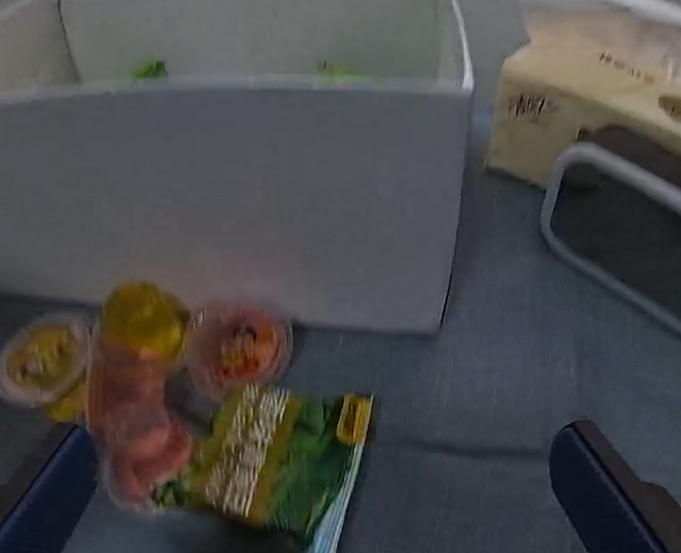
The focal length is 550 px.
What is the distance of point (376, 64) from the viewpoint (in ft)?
1.170

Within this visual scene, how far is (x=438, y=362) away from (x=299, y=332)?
0.211 feet

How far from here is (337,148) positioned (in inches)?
7.22

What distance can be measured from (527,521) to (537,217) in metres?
0.183

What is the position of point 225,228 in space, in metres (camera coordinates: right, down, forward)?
(-0.046, -0.019, 0.214)

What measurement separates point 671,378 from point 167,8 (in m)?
0.385

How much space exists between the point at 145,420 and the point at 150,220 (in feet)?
0.267

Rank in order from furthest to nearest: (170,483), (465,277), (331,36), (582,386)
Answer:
(331,36) → (465,277) → (582,386) → (170,483)

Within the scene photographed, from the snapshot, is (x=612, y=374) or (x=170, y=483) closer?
(x=170, y=483)

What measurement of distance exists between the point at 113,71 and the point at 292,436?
1.076 feet

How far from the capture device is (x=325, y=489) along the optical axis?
183 millimetres

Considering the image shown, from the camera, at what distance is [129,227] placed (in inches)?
8.63

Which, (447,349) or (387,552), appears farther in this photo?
(447,349)

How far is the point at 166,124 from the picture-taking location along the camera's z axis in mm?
182

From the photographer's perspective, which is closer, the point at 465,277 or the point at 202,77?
the point at 465,277

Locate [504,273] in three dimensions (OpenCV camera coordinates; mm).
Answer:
(85, -1, 276)

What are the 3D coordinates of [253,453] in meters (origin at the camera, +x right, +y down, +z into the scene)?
(-0.030, 0.062, 0.182)

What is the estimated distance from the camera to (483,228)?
0.300m

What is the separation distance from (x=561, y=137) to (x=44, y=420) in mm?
308

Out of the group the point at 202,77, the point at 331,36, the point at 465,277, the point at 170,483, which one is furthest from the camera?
the point at 202,77

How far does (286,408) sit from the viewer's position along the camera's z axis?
192 mm

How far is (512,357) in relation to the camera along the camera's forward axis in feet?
0.777

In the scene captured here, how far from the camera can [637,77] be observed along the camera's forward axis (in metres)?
0.272
